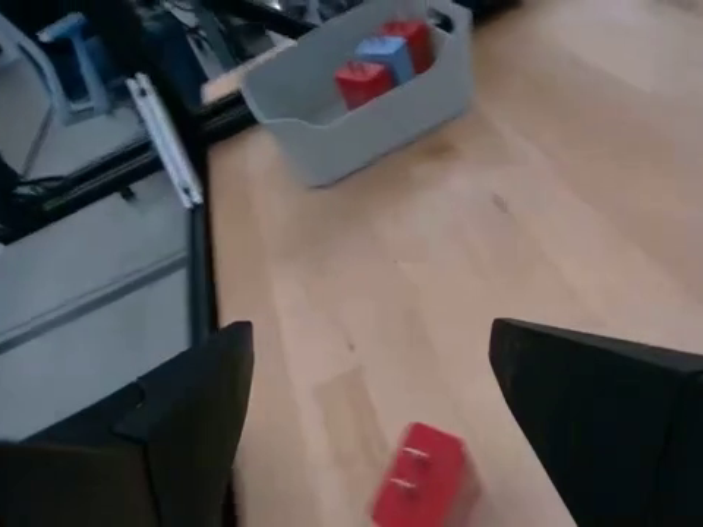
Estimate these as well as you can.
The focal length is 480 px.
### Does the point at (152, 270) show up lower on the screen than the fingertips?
No.

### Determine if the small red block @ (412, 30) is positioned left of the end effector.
No.

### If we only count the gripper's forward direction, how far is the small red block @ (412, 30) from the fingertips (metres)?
0.411 m.

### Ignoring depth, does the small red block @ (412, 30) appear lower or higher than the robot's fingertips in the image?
Higher.

